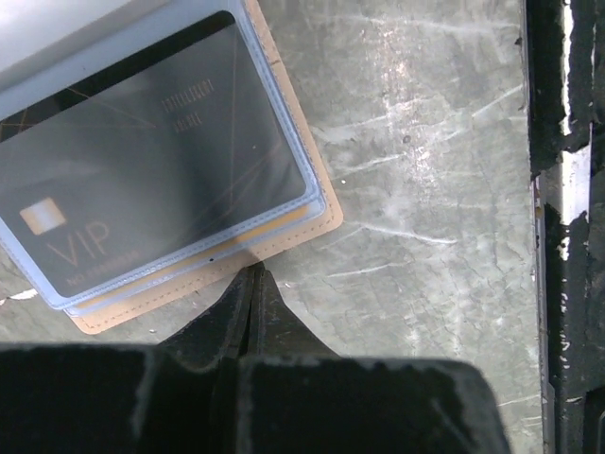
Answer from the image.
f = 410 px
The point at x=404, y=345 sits 179mm from the camera.
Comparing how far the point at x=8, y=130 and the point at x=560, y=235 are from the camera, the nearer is the point at x=8, y=130.
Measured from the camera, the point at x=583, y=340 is 191mm away.
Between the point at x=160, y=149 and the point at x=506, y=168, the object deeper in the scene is the point at x=506, y=168.
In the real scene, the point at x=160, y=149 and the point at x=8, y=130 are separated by 41mm, point to point.
